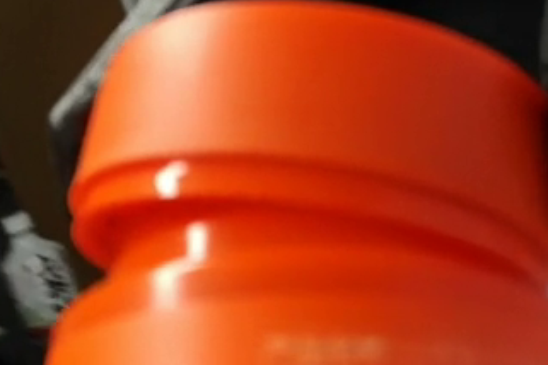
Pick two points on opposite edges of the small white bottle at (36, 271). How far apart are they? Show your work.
Actual span ≈ 7.3 cm
Endpoints: (7, 283), (67, 259)
Apparent span = √((67 - 7)² + (283 - 259)²) = 65 px
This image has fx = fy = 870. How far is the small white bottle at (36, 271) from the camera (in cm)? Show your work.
Distance = focal length × actual span / apparent span = 870 × 7.3 / 65 = 97.7 cm
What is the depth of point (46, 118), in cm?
160.1
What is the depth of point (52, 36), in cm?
155.1
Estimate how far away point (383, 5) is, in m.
0.155
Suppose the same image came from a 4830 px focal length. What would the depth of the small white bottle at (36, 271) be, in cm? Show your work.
Distance = focal length × actual span / apparent span = 4830 × 7.3 / 65 = 542.4 cm
